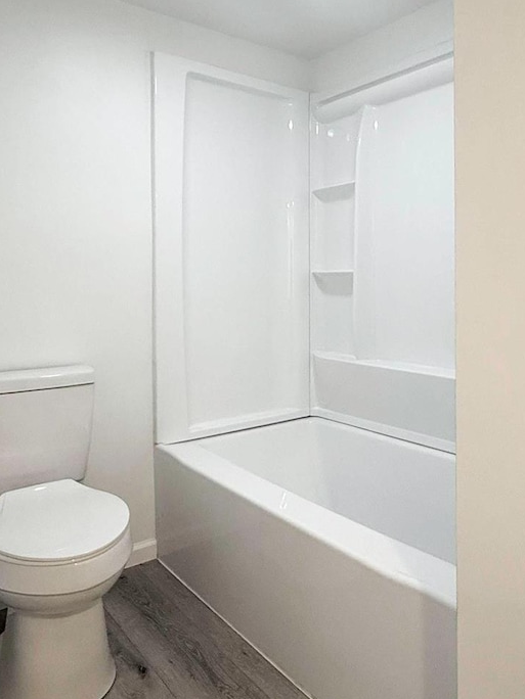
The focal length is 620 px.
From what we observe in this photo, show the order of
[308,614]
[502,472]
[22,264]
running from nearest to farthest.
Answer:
[502,472]
[308,614]
[22,264]

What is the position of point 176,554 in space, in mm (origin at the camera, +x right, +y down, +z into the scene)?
(-350, 835, 2487)

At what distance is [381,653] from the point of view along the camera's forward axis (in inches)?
58.4

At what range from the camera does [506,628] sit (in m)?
1.03

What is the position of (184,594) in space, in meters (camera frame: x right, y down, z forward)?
(-0.30, 0.95, 2.35)

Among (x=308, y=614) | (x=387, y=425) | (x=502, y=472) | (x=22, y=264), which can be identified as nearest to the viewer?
(x=502, y=472)

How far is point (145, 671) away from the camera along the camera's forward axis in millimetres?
1884

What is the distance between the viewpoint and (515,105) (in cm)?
100

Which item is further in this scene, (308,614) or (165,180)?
(165,180)

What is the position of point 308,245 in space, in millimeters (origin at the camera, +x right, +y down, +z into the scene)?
(226, -508, 3074)

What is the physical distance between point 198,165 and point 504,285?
1.94 meters

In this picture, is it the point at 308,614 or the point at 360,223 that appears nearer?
the point at 308,614

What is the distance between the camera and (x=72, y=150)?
2355mm

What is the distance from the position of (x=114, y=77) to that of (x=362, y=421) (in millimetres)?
1776

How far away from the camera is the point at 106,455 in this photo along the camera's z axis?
2.50 meters

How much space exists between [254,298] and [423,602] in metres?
1.78

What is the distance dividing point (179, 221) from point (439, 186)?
1061mm

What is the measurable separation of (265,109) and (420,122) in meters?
0.74

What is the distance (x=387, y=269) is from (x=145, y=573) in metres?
1.65

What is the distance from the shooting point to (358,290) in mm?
2801

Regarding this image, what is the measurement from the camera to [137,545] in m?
2.61

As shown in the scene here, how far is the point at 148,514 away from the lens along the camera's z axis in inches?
104

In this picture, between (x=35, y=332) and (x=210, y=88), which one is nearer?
(x=35, y=332)
